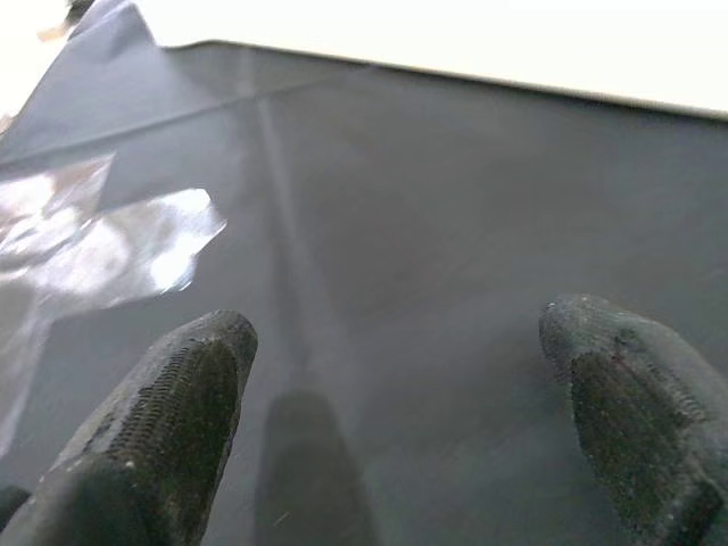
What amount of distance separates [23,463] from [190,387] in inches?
3.59

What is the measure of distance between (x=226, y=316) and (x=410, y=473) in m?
0.054

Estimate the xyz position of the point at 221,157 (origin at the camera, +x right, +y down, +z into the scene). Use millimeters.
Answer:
(-66, -52, 209)

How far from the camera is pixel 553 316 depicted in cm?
9.1

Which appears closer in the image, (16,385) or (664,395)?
(664,395)

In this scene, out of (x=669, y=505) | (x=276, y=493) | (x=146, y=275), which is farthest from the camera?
(x=146, y=275)

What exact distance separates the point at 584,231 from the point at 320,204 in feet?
0.303

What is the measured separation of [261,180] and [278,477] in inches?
4.82

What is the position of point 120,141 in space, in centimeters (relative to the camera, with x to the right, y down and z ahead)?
(-12.8, -6.7, 23.8)

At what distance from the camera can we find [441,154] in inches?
7.24

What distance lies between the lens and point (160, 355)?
0.236 ft

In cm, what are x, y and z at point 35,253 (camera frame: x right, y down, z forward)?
(-13.4, -0.8, 18.6)

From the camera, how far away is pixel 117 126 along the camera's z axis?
0.249 meters

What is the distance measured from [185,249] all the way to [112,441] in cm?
12.2

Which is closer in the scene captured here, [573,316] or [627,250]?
[573,316]

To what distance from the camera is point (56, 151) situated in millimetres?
243

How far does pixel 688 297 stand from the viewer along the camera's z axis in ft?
0.394

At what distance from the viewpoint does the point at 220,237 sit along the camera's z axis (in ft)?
0.570

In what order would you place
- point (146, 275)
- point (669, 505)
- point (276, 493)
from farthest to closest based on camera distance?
point (146, 275) > point (276, 493) > point (669, 505)

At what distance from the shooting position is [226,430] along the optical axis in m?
0.082

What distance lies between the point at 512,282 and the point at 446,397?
0.135ft

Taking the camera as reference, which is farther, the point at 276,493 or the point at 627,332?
the point at 276,493

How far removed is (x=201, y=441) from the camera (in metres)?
0.072
